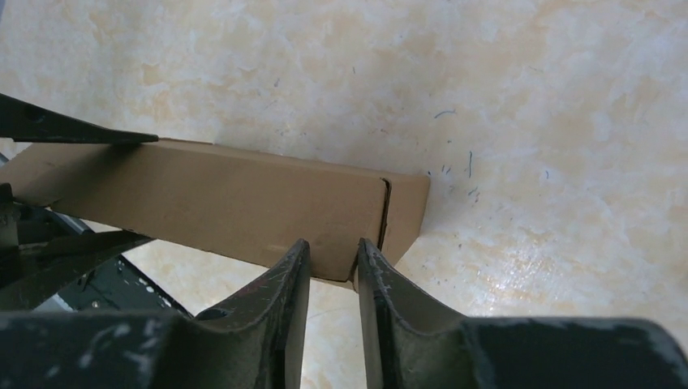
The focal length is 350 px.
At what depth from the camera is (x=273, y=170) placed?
0.584 feet

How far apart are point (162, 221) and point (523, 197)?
0.292 meters

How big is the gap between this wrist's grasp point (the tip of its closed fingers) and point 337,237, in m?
0.008

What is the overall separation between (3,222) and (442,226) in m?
0.324

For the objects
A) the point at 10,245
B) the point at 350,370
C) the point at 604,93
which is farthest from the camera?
the point at 350,370

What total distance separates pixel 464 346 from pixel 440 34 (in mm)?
355

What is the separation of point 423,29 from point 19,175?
0.348m

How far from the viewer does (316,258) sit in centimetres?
15.5

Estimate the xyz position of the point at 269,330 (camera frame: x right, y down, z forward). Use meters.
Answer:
(-0.014, 0.025, 0.065)

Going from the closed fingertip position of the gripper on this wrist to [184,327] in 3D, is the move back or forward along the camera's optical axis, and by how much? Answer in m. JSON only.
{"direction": "back", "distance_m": 0.113}

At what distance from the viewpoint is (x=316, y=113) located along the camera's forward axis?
0.381m

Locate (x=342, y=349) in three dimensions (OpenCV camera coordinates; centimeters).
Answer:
(-0.2, 16.8, 38.5)

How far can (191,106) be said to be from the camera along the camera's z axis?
17.13 inches

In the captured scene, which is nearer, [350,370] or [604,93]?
[604,93]

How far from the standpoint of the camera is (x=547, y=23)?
30.5 cm

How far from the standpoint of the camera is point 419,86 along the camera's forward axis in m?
0.344

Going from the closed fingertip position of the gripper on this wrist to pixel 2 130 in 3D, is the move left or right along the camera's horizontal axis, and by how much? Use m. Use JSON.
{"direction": "left", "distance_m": 0.145}

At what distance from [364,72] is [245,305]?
0.324 meters

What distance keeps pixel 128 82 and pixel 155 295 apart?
29.0 centimetres

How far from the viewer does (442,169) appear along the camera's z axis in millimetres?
341

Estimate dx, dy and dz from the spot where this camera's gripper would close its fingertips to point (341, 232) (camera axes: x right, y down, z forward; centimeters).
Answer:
(0.3, -0.5, 0.8)

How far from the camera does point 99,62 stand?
48.3 cm

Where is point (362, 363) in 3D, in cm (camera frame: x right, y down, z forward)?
(1.9, 18.0, 37.8)

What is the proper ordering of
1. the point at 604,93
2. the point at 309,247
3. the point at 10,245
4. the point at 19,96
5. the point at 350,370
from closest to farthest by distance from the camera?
the point at 309,247 < the point at 10,245 < the point at 604,93 < the point at 350,370 < the point at 19,96

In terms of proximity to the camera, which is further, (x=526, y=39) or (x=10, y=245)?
(x=526, y=39)

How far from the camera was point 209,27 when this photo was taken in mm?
421

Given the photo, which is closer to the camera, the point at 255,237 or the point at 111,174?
the point at 255,237
